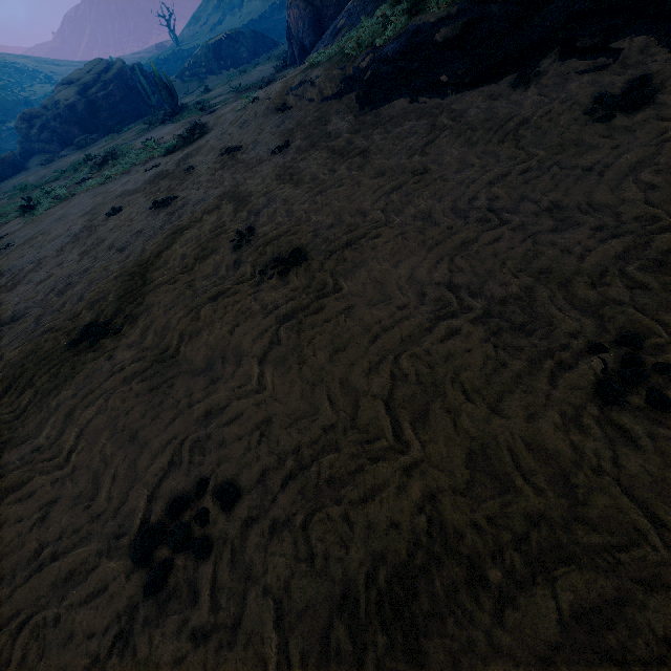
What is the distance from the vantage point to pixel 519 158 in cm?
435

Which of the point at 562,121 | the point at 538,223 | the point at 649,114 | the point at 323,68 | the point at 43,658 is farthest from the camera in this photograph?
the point at 323,68

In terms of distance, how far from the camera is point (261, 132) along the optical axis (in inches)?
384

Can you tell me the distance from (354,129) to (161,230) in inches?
187

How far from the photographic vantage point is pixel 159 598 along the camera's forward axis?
210 cm

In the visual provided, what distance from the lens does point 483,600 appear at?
1638 millimetres

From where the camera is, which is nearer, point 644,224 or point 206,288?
point 644,224

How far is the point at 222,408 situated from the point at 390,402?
1537 millimetres

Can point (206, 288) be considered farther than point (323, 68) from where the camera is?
No

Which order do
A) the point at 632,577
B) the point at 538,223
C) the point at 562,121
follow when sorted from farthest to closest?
the point at 562,121 > the point at 538,223 > the point at 632,577

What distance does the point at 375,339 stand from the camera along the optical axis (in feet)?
10.1

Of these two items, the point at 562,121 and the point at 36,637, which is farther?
the point at 562,121

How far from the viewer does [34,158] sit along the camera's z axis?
1196 inches

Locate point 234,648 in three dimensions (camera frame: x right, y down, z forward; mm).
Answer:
(-545, 1684, 1806)

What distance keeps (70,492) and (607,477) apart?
394cm

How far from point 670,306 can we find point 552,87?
14.9 feet

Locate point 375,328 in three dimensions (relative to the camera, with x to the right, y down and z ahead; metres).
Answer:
(0.38, -0.06, 3.14)

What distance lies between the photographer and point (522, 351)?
252cm

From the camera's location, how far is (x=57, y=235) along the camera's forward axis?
9.60 meters

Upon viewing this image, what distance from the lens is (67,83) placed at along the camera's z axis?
31.4 meters

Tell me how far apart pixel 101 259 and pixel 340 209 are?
523cm

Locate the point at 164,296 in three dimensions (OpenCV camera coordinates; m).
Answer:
(-2.52, -0.58, 4.94)

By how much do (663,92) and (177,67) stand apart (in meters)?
76.8
